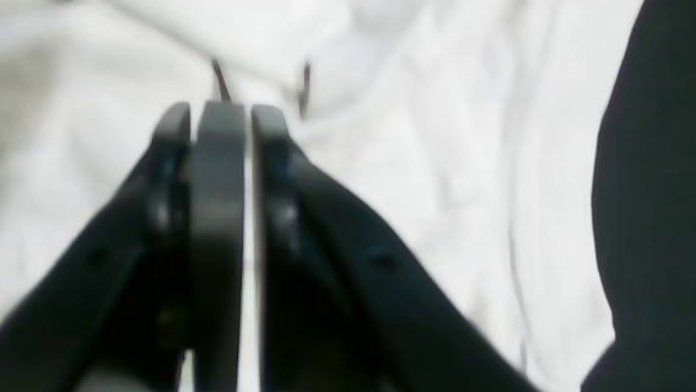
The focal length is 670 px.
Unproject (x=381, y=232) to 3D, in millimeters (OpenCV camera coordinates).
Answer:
(4, 5, 89)

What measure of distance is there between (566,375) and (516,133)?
8.0 cm

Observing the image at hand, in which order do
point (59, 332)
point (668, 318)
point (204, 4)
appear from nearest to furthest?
1. point (59, 332)
2. point (204, 4)
3. point (668, 318)

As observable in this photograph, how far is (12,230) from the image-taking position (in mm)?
172

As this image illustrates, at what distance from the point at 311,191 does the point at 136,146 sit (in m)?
0.102

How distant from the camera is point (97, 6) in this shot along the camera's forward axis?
0.560 ft

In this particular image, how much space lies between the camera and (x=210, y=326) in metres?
0.090

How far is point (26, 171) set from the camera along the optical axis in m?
0.172

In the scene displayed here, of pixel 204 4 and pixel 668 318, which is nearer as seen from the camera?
pixel 204 4

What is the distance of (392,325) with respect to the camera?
7.3 cm

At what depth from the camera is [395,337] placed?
0.071 meters

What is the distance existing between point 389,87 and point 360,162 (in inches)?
0.91

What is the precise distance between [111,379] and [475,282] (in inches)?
6.28

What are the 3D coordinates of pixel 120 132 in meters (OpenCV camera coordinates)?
(-0.063, -0.018, 0.179)

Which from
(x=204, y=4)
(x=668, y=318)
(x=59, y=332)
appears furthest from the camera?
(x=668, y=318)

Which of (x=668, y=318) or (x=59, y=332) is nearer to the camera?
(x=59, y=332)

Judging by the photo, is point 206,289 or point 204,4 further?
point 204,4

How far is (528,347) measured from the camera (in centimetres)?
22.6

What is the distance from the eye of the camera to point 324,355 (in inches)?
3.36

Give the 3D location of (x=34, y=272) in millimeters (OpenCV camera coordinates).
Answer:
(-87, 21, 175)

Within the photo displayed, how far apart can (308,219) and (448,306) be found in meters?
0.023

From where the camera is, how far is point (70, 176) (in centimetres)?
17.7
